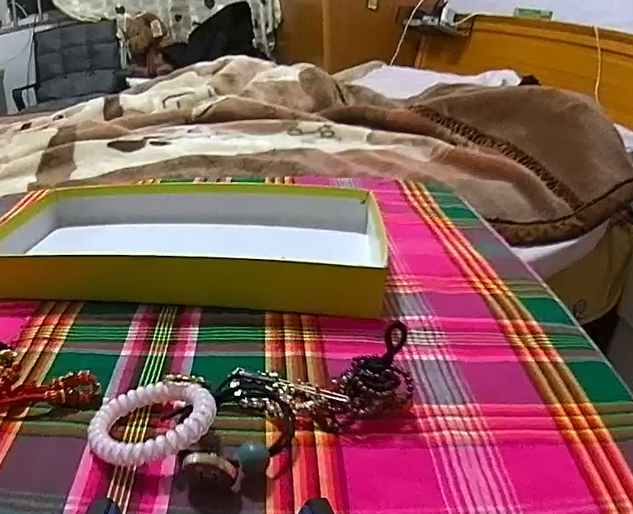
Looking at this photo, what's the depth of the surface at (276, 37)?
266.8 centimetres.

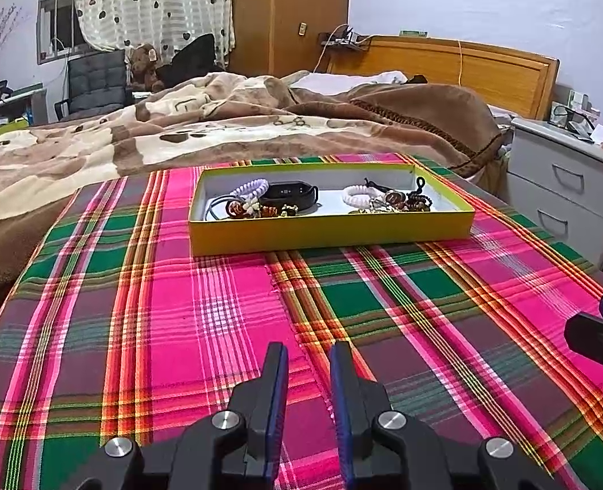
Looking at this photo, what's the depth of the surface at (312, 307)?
24.8 centimetres.

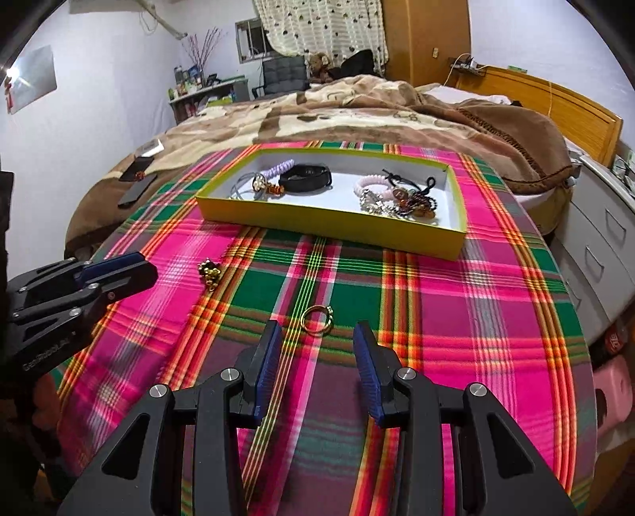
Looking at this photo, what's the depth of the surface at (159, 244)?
24.7 centimetres.

